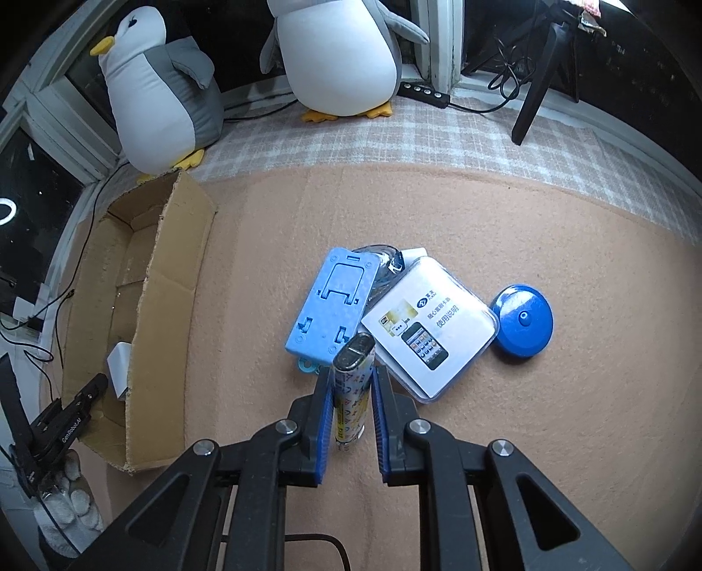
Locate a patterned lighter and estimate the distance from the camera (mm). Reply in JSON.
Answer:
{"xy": [353, 387], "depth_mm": 107}

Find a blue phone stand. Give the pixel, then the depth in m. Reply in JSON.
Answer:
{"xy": [331, 303], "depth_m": 0.162}

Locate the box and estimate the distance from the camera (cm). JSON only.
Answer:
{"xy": [167, 299], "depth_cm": 17.5}

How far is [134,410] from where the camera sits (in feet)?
0.42

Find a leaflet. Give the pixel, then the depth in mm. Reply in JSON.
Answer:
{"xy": [428, 325], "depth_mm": 154}

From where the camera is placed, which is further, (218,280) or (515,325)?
(218,280)

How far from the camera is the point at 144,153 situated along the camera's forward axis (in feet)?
0.80

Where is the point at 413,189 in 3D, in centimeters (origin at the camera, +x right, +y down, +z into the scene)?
(5.2, -9.7, 21.1)

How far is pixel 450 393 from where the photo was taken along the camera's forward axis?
0.16 meters

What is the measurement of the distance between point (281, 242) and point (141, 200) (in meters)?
0.19

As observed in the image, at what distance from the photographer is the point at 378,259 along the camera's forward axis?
0.561 ft

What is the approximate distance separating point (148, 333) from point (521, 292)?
0.26 meters

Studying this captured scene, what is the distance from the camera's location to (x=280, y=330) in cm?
19.5

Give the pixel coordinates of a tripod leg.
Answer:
[535,88]

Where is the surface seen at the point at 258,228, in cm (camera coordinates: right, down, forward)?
(-8.4, -6.9, 22.7)

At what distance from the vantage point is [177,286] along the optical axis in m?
0.19

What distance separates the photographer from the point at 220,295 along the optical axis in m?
0.21

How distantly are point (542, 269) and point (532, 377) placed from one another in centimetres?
8.4

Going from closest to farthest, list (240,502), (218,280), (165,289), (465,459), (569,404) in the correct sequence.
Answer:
1. (240,502)
2. (465,459)
3. (569,404)
4. (165,289)
5. (218,280)

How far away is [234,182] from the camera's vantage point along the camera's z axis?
0.832 feet

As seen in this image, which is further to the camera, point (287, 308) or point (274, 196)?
point (274, 196)

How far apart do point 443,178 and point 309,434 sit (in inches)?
8.77

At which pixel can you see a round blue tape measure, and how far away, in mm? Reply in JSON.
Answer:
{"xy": [522, 323], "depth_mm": 153}
